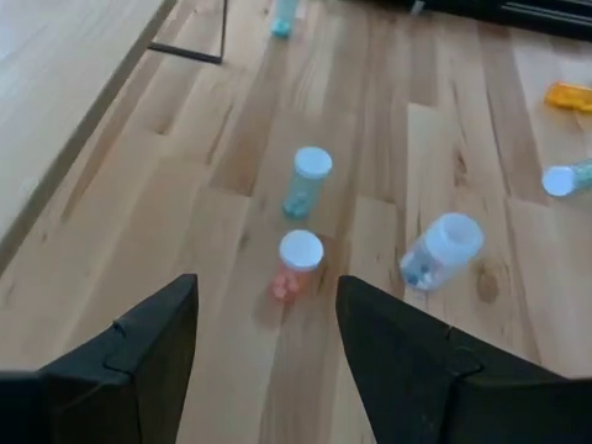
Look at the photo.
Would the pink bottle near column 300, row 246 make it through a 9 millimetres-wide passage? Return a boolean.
False
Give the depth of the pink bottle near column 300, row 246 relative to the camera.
About 24.9 centimetres
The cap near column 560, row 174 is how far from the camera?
About 35.8 centimetres
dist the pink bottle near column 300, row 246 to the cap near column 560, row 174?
About 28.2 centimetres
